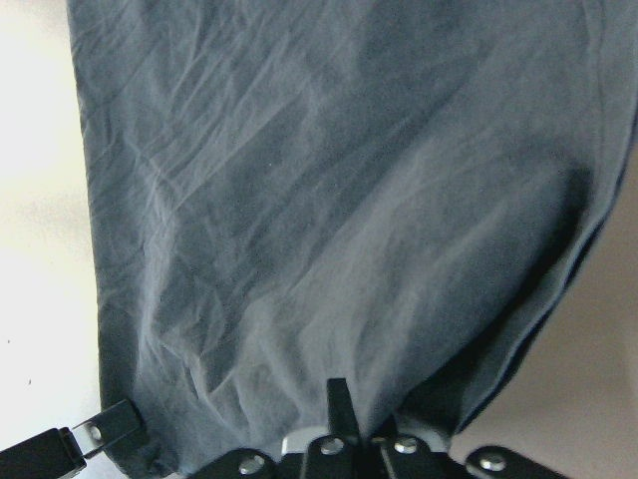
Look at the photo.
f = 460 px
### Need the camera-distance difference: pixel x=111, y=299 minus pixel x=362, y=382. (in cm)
My estimate is 16.9 cm.

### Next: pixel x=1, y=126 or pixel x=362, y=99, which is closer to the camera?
The nearer one is pixel x=362, y=99.

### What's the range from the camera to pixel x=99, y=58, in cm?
33.4 cm from the camera.

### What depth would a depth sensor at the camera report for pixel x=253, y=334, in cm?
Its depth is about 26.2 cm.

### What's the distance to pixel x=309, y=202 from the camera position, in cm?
I'd estimate 24.6 cm.

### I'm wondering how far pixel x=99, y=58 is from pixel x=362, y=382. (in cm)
Straight line: 30.3 cm.

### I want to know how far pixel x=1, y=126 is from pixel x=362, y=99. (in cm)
approx 45.4 cm

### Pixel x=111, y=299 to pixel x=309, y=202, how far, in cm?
18.6 cm

